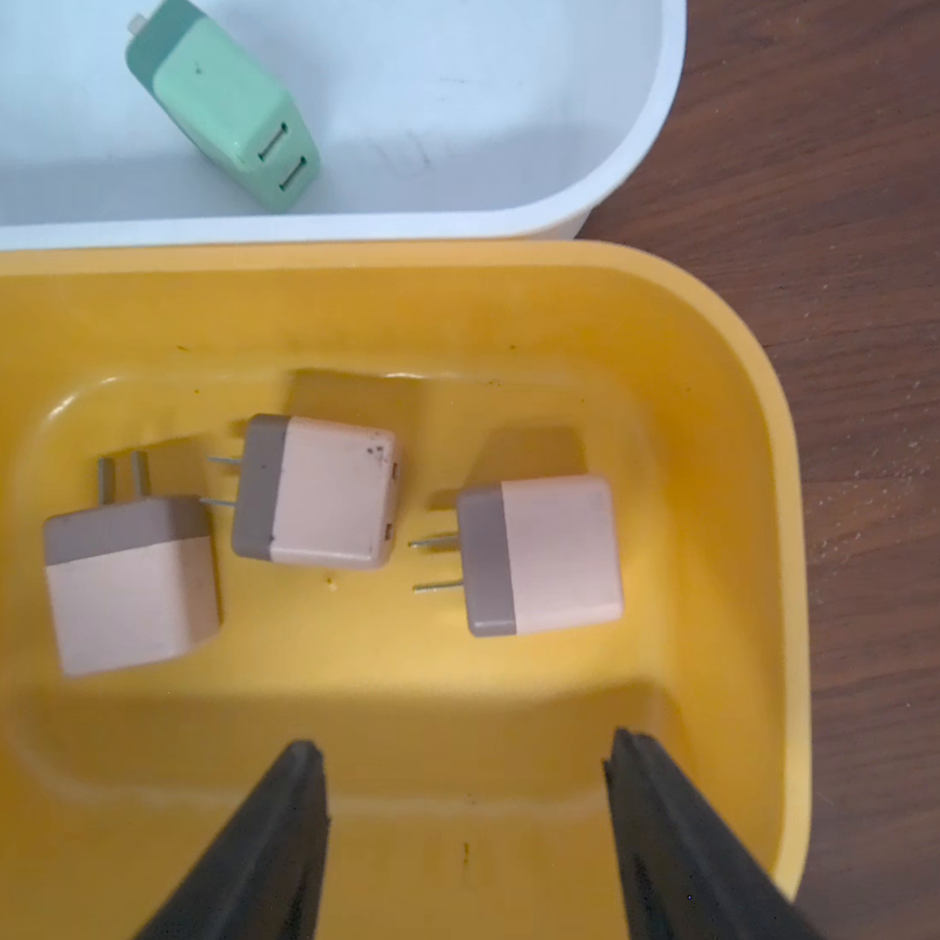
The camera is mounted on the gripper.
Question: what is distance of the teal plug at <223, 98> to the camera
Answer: Approx. 17.2 centimetres.

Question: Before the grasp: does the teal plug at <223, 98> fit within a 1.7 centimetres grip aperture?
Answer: No.

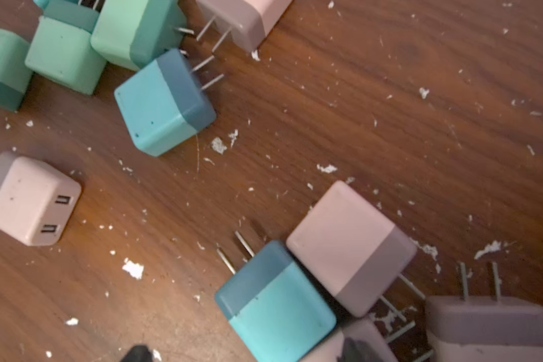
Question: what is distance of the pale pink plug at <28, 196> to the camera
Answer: Approx. 20.8 centimetres.

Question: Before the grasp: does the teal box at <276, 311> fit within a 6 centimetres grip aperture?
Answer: Yes.

